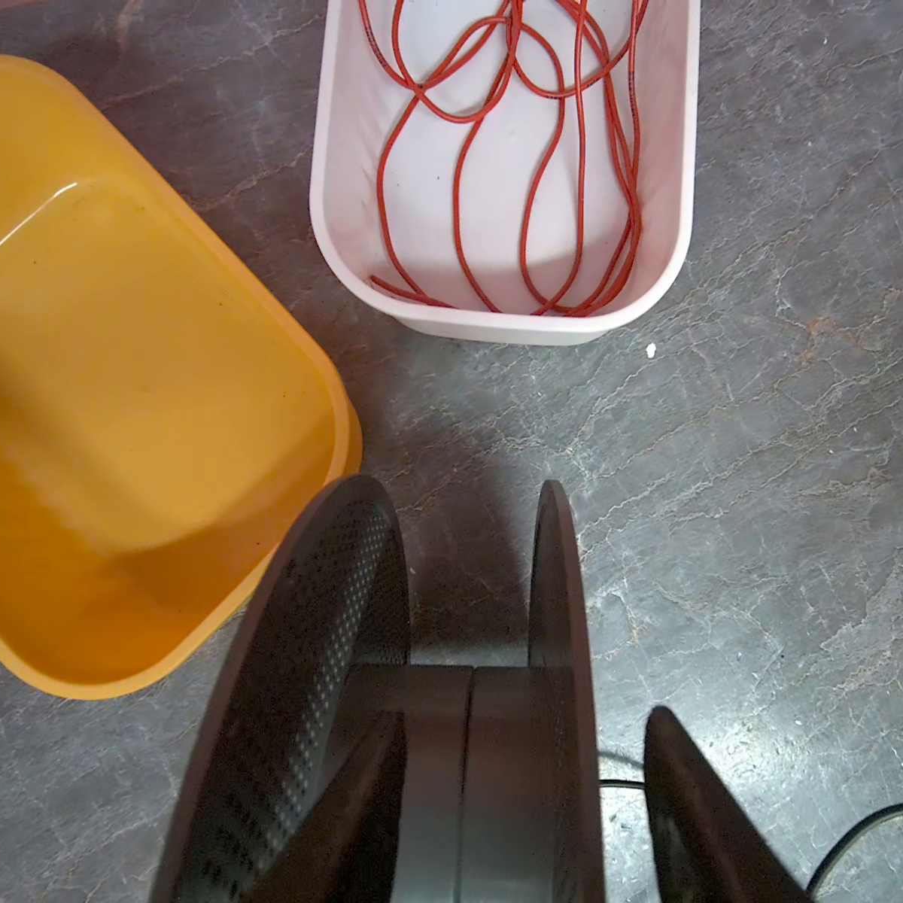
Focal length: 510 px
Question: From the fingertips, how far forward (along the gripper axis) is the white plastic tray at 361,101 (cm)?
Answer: 23.4 cm.

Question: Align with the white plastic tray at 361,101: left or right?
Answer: Left.

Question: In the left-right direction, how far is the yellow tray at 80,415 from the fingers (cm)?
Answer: Left: 22.8 cm.

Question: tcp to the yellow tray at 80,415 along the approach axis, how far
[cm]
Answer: 18.5 cm.

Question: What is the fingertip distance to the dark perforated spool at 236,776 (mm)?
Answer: 56 mm.

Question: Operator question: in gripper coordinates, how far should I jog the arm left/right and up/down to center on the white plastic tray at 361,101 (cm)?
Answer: Left: 7.6 cm; up: 11.8 cm.

